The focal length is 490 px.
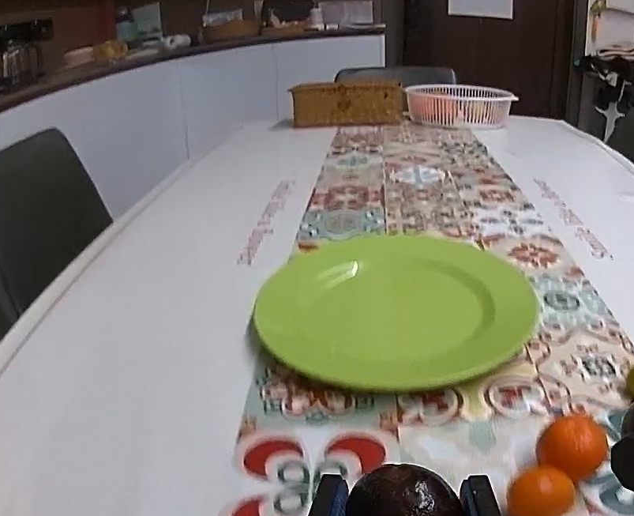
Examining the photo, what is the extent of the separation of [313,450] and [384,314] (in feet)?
0.464

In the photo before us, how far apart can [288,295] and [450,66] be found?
7.497 feet

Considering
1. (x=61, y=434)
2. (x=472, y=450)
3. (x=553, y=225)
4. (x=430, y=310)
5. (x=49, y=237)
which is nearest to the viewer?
(x=472, y=450)

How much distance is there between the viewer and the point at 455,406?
0.926 ft

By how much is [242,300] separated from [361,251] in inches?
4.65

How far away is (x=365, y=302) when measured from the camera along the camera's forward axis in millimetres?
394

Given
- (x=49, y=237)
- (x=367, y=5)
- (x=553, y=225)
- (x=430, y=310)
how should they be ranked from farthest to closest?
(x=367, y=5) → (x=49, y=237) → (x=553, y=225) → (x=430, y=310)

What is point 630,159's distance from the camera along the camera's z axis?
2.697 feet

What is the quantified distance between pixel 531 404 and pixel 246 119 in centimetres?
201.2

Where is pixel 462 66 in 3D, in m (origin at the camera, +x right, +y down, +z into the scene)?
(0.694, -1.020, 2.311)

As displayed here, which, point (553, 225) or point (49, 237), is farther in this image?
point (49, 237)

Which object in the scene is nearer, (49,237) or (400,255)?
(400,255)

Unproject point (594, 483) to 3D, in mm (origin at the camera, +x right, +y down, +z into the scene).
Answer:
(150, 119, 212)

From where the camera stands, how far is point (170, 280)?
1.603 feet

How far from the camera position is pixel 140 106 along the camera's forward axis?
166.9 centimetres

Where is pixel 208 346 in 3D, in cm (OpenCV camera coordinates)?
(-8.6, 6.6, 37.3)

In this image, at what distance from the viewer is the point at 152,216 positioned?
0.682 m

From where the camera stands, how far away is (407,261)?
0.441 meters

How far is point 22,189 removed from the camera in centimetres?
96.9

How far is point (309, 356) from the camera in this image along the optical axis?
1.049ft

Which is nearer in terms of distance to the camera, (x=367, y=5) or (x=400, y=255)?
(x=400, y=255)

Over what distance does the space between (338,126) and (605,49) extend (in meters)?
1.645

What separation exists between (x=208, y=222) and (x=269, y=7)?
6.008 ft
